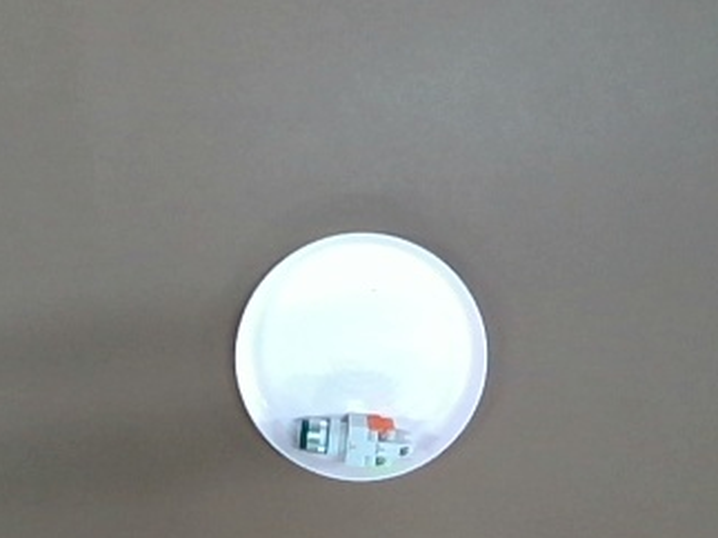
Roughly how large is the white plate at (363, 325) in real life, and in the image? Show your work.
Physical size: about 18.4 cm
Edge pixels: (236, 356), (485, 356)
Size in the image = 485 - 236 = 249 px
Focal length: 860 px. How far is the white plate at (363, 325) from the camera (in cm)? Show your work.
Distance = focal length * physical size / size in the image = 860 * 18.4 / 249 = 63.6 cm
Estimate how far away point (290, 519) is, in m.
0.663
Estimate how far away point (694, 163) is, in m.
0.630
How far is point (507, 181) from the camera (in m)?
0.633
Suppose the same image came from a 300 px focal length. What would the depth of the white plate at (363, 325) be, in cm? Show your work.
Distance = focal length * physical size / size in the image = 300 * 18.4 / 249 = 22.2 cm
